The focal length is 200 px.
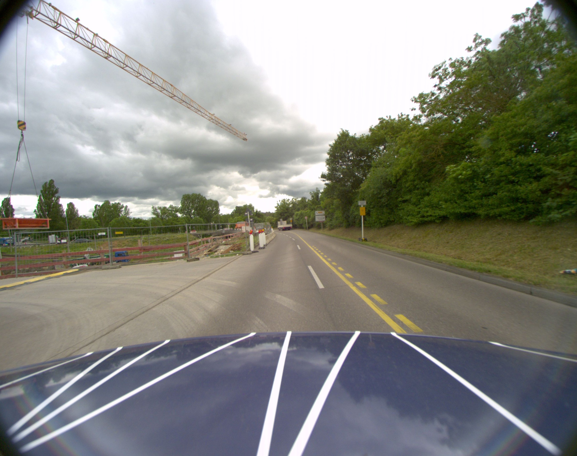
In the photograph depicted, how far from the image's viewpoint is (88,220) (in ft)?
262

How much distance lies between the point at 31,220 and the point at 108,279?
22286mm

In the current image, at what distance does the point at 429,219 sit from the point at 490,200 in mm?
3242

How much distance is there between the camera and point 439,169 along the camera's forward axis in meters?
10.7

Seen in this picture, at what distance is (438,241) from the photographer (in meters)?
9.29

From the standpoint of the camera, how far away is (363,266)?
7698 mm

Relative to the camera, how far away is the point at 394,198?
13.2m

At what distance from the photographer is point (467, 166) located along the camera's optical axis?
7.76m

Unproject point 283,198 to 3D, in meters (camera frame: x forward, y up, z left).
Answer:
(71.36, 11.22, 2.23)

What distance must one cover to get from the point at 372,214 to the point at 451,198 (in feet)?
21.7

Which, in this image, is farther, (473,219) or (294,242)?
(294,242)

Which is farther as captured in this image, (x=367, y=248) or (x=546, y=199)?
(x=367, y=248)

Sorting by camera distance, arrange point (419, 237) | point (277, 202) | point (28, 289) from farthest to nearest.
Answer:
point (277, 202) > point (419, 237) > point (28, 289)

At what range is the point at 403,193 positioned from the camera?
12.4 meters

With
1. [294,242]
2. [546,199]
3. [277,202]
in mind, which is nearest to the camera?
[546,199]

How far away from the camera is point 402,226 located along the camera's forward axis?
13.6 m

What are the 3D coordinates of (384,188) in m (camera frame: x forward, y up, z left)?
(13.79, 2.82, -6.44)

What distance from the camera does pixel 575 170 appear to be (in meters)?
5.15

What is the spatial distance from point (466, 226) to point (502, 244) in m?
2.26

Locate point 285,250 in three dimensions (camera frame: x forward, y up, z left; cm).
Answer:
(1449, -146, 33)

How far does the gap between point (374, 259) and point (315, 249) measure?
5.06m

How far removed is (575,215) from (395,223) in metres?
9.57
